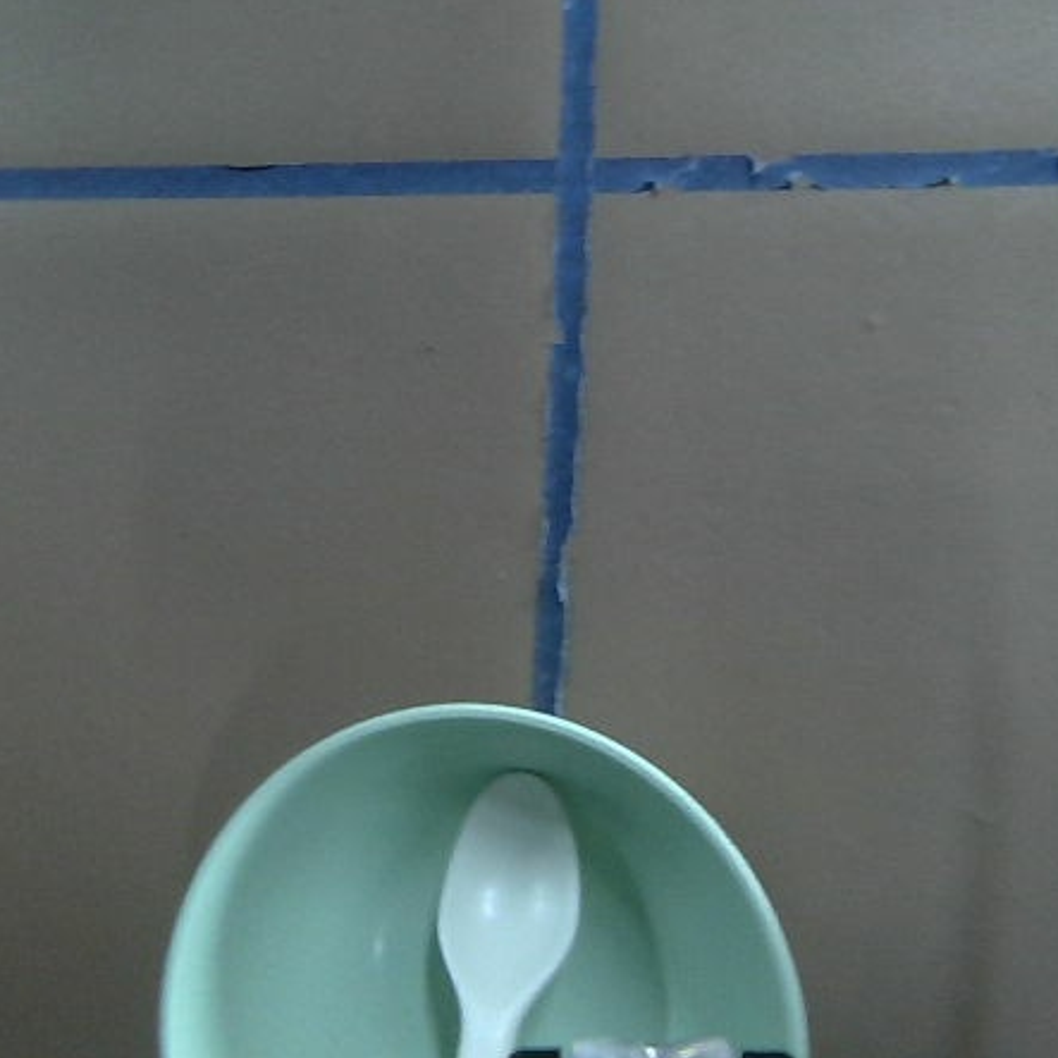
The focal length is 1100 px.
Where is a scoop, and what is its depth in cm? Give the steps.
Location: (509, 908)
Edge pixels: (438, 935), (574, 935)
Apparent size = 574 - 438 = 136 px
Actual size ~ 3.3 cm
Distance from the camera = focal length * actual size / apparent size = 1100 * 3.3 / 136 = 26.7 cm
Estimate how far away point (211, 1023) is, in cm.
24.6
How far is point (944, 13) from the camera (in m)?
0.295
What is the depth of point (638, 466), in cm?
29.5
